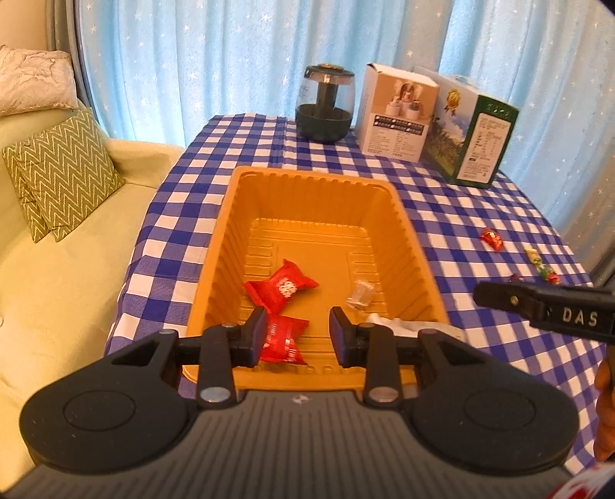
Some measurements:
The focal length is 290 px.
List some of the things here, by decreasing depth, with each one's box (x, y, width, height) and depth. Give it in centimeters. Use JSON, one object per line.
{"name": "dark green humidifier", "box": [296, 63, 59, 81], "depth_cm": 56.6}
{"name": "white cardboard box", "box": [355, 63, 84, 99], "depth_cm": 50.5}
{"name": "green cardboard box", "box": [414, 67, 105, 121], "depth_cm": 45.5}
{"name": "red wrapped candy", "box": [480, 228, 23, 23], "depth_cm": 40.7}
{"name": "orange plastic bin", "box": [186, 167, 262, 223], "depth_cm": 39.1}
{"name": "red snack packet", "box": [243, 259, 76, 57], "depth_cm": 28.2}
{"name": "red snack packet", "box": [260, 316, 49, 48], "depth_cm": 22.7}

